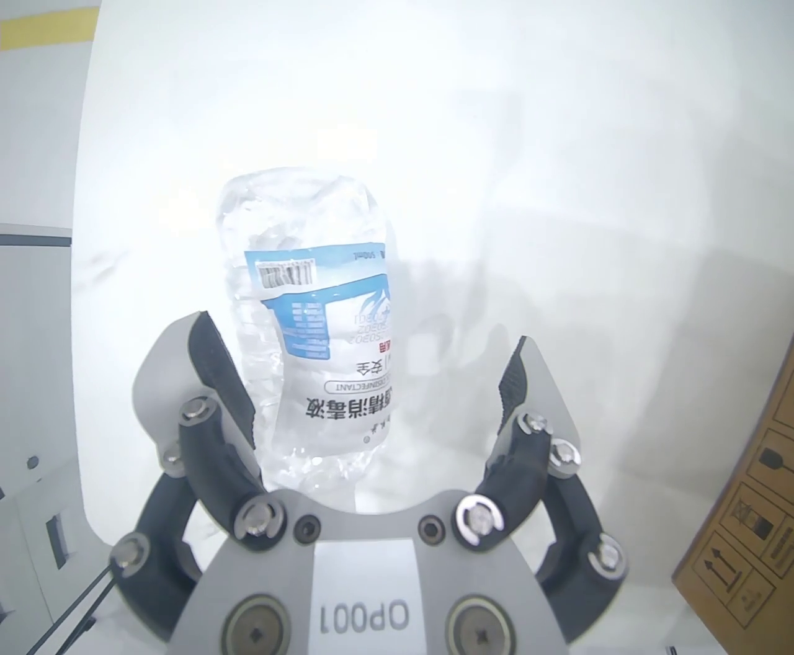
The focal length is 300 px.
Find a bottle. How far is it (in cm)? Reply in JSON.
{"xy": [301, 235], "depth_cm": 10.8}
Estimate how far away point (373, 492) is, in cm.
19.3
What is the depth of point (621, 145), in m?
0.15
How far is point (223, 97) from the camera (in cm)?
15.6
